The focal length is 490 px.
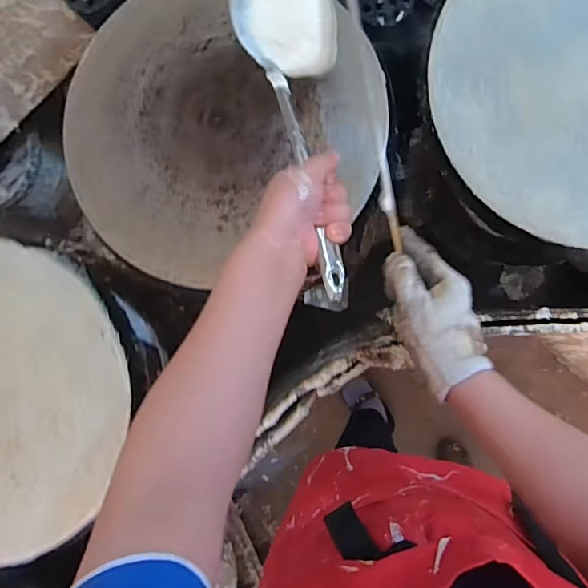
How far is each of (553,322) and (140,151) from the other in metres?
0.545

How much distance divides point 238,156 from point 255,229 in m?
0.238

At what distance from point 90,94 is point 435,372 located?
518mm

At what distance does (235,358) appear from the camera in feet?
1.172

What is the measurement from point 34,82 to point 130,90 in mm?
595

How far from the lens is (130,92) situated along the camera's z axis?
617mm

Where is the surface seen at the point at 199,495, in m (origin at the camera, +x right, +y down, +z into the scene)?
(-0.060, 0.132, 0.329)

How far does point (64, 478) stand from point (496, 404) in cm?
48.4

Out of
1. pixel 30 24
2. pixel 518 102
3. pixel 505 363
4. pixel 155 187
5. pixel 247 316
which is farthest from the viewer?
pixel 505 363

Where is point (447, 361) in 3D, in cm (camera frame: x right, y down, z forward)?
(13.8, 6.1, 42.9)

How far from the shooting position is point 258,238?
37.5 cm

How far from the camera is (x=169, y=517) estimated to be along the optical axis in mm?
319

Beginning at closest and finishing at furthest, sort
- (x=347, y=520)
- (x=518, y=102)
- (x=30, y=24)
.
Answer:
(x=347, y=520)
(x=518, y=102)
(x=30, y=24)

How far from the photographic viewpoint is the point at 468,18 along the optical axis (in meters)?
0.547

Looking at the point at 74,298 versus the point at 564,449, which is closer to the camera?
the point at 564,449

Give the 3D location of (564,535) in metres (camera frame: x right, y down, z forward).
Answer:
(0.219, 0.196, 0.375)

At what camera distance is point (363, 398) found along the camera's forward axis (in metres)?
1.300

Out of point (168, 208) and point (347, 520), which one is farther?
point (168, 208)

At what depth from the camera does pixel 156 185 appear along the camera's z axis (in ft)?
1.961

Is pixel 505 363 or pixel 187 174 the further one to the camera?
pixel 505 363

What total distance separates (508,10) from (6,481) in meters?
0.783

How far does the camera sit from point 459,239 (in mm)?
840

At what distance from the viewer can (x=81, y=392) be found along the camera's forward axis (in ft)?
1.973
